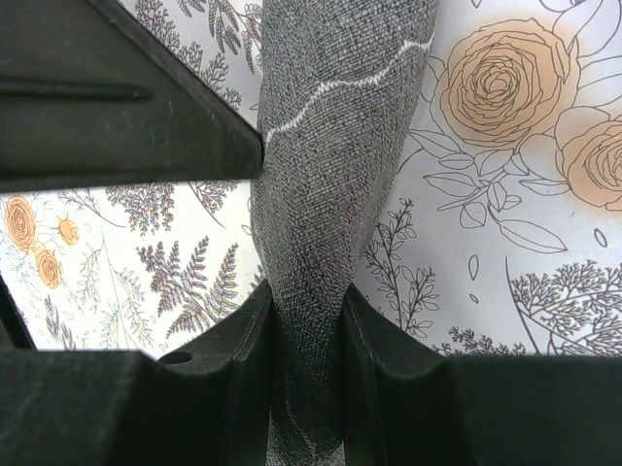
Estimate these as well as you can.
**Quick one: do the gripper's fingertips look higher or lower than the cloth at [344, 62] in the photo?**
Lower

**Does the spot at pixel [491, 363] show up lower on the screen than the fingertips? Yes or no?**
Yes

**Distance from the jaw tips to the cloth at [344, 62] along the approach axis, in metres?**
0.011

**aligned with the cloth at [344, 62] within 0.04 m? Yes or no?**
No

